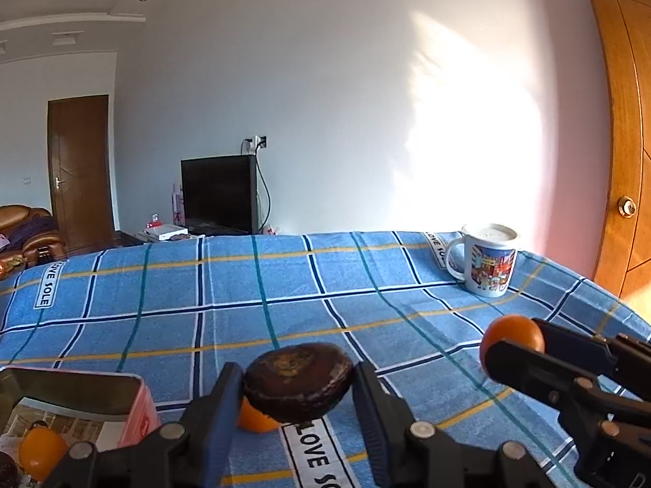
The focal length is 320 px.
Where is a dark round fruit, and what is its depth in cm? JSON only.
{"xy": [296, 383], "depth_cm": 10.8}
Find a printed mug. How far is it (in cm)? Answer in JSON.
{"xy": [488, 243], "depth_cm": 38.2}
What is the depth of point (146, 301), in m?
0.36
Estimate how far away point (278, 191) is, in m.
1.68
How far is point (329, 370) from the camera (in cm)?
11.1
